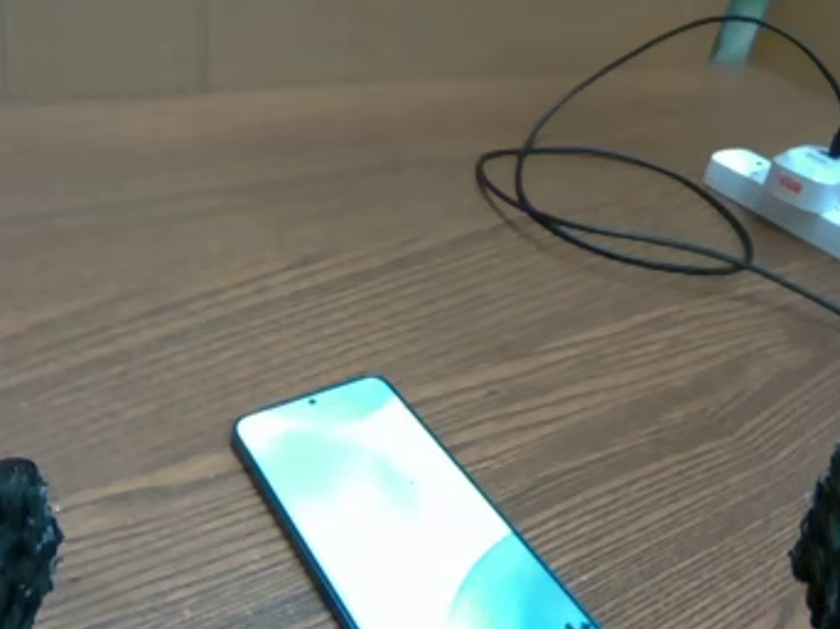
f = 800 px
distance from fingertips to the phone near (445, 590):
207 millimetres
